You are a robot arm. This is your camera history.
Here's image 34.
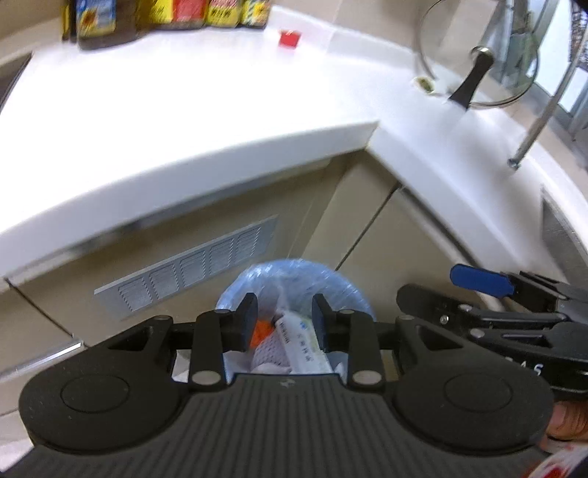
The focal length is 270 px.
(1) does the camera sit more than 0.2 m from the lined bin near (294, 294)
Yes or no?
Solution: Yes
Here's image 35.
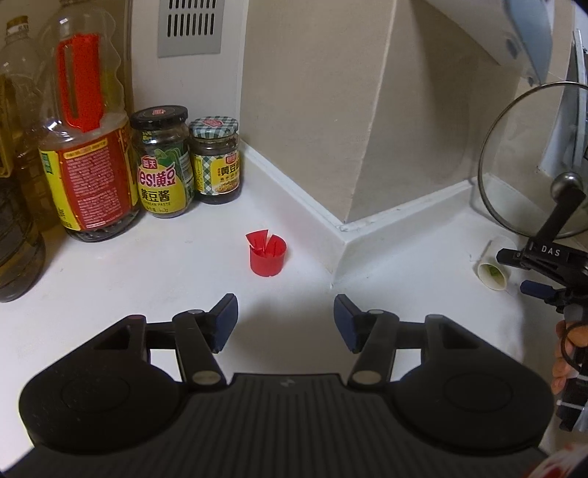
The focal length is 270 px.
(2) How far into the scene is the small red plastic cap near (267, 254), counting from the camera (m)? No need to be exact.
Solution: About 0.27 m
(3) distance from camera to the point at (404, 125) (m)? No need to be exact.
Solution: About 0.20 m
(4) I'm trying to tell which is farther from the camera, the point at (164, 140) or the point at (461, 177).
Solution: The point at (461, 177)
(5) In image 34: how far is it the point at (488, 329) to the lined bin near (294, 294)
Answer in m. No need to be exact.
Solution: About 0.37 m
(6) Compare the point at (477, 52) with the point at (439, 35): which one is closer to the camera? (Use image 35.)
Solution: The point at (439, 35)
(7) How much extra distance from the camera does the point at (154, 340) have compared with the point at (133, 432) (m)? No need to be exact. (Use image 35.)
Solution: About 0.05 m
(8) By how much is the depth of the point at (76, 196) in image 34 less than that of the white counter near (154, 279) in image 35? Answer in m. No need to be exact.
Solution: 0.12 m
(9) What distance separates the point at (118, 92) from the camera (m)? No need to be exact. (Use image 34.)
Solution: About 0.19 m
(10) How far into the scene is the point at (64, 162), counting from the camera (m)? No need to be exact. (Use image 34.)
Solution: About 0.13 m
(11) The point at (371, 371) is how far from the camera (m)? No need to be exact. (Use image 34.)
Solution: About 0.06 m
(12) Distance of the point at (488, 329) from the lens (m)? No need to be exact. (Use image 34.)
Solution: About 0.09 m
